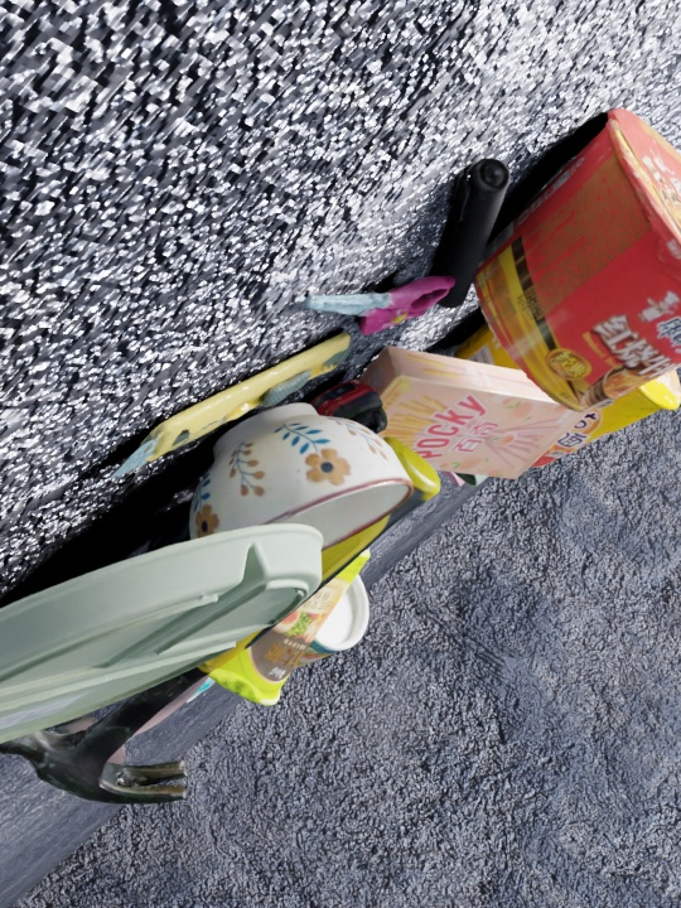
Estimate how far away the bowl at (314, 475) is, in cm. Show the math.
Edge pixels: (201, 478), (412, 489)
Actual span across the view ≈ 10.5 cm
Apparent span = √((412 − 201)² + (489 − 478)²) = 211 px
Focal length ≈ 1160 px
Distance from the camera = focal length × actual span / apparent span = 1160 × 10.5 / 211 = 57.7 cm
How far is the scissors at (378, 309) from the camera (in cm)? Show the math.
Edge pixels: (304, 307), (454, 282)
Actual span across the view ≈ 7.0 cm
Apparent span = √((454 − 304)² + (307 − 282)²) = 152 px
Distance from the camera = focal length × actual span / apparent span = 1160 × 7.0 / 152 = 53.4 cm
